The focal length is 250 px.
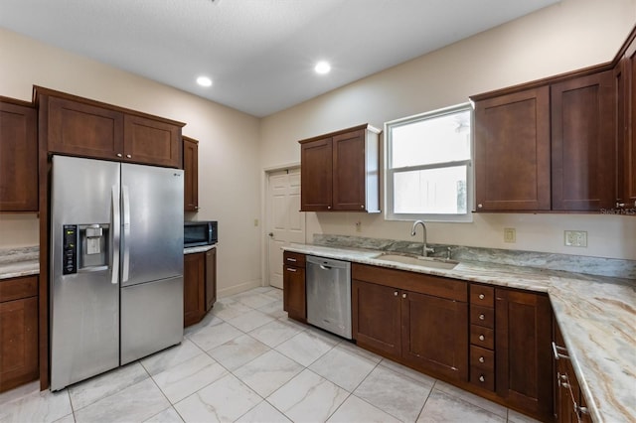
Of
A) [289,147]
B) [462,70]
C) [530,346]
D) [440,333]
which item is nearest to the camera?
[530,346]

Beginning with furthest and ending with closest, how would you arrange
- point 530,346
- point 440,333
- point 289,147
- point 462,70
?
point 289,147, point 462,70, point 440,333, point 530,346

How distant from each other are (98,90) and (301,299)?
331cm

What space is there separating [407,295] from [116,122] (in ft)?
9.77

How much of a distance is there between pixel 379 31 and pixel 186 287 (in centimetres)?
335

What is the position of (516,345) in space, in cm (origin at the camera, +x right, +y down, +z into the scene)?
(134, 90, 170)

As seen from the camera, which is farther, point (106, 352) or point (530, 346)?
point (106, 352)

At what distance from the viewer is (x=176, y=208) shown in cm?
252

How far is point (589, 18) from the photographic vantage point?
1.94 m

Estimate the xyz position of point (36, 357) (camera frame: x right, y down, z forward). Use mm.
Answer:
(-2260, 1176, 2020)

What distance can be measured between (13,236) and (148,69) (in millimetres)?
2185

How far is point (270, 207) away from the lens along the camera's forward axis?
450 cm

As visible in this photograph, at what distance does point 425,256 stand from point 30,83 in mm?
4260

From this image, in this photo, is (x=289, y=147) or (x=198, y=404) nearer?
(x=198, y=404)

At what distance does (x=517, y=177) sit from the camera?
1.93 metres

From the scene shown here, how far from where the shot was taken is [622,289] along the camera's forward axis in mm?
1549

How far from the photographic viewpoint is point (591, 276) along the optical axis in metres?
1.84

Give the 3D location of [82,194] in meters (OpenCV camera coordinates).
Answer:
(-1.89, -0.14, 2.02)

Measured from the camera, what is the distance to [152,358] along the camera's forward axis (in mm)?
2373

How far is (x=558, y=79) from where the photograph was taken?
1.78 m

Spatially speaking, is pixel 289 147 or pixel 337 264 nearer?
pixel 337 264

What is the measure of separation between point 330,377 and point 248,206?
298 cm

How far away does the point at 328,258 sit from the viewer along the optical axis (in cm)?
274
